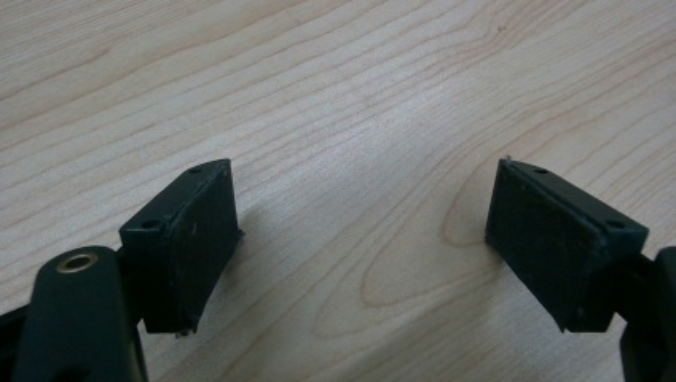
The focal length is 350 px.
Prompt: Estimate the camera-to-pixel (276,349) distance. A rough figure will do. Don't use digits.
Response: eleven centimetres

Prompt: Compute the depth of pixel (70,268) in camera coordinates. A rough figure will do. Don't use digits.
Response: seven centimetres

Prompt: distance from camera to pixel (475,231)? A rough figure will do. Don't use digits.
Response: thirteen centimetres

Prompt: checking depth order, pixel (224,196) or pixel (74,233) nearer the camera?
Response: pixel (224,196)

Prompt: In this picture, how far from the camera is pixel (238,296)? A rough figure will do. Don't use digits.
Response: twelve centimetres

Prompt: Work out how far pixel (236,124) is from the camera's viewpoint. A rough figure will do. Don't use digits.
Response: thirteen centimetres

